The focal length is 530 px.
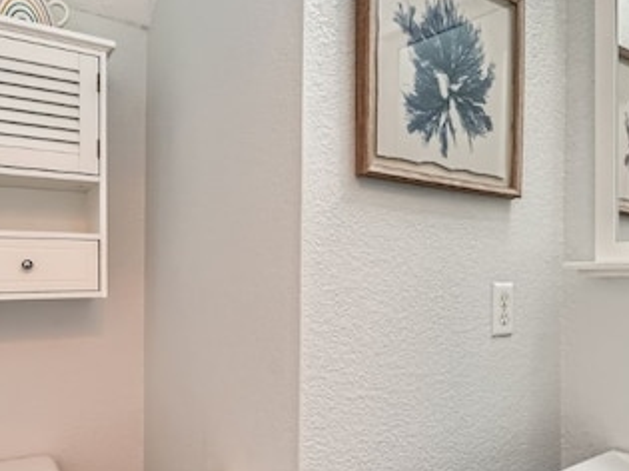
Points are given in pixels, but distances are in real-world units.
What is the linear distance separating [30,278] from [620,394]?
1.47 meters

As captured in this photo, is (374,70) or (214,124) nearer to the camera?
(374,70)

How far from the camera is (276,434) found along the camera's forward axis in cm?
97

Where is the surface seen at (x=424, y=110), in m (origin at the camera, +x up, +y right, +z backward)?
(0.24, 0.22, -1.07)

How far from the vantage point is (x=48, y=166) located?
1440 mm

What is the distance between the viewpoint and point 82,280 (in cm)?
145

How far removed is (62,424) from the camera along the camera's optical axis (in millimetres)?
1603

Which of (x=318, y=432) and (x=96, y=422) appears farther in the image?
(x=96, y=422)

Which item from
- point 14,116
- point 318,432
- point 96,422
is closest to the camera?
point 318,432

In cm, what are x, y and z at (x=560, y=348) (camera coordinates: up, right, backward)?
(-29, 64, -131)

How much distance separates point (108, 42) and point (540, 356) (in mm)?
1371

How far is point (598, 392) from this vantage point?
1237 mm

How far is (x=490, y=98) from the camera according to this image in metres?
1.19

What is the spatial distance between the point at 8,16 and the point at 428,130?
1.09 metres

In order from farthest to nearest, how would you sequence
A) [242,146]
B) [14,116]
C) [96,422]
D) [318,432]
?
[96,422]
[14,116]
[242,146]
[318,432]

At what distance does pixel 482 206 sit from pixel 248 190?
51 centimetres

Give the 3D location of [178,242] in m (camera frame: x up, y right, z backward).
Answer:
(-0.03, -0.36, -1.48)

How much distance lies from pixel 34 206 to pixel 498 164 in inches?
50.6

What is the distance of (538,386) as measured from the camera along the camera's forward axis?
126cm

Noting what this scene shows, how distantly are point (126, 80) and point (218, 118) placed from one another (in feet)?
2.12

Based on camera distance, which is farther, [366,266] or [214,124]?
[214,124]

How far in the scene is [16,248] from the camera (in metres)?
1.38

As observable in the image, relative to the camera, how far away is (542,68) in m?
1.34
